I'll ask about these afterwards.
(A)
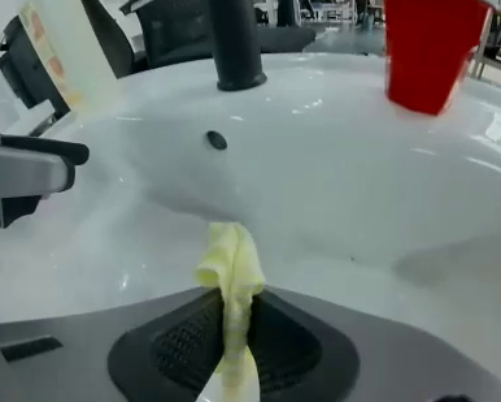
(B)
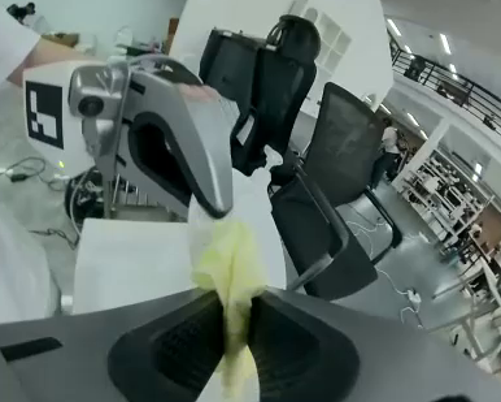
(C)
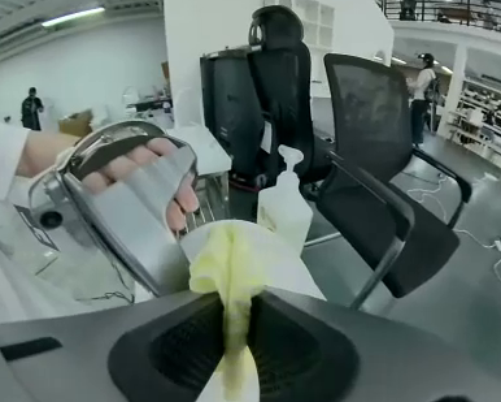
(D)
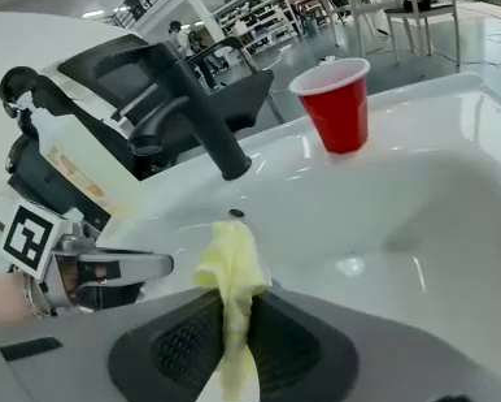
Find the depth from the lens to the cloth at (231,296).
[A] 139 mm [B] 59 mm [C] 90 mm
C
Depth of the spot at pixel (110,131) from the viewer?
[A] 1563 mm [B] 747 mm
B
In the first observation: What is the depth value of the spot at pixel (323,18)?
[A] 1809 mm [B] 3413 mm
B
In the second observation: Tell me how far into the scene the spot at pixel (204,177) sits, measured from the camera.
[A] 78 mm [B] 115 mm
B
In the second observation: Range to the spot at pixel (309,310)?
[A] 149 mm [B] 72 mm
B
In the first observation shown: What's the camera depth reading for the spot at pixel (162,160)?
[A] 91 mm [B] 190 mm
B
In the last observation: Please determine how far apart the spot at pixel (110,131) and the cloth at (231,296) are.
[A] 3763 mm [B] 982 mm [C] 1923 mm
B
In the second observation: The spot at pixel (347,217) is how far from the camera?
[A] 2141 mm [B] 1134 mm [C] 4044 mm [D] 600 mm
A
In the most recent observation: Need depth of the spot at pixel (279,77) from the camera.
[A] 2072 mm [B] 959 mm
A
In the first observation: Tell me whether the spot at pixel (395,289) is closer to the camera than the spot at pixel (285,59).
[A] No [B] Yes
B
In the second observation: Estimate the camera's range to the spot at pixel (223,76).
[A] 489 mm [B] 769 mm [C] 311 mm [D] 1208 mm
D
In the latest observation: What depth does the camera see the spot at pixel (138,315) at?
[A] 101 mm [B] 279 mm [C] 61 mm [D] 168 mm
C
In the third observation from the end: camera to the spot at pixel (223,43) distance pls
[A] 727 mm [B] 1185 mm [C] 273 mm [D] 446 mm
B
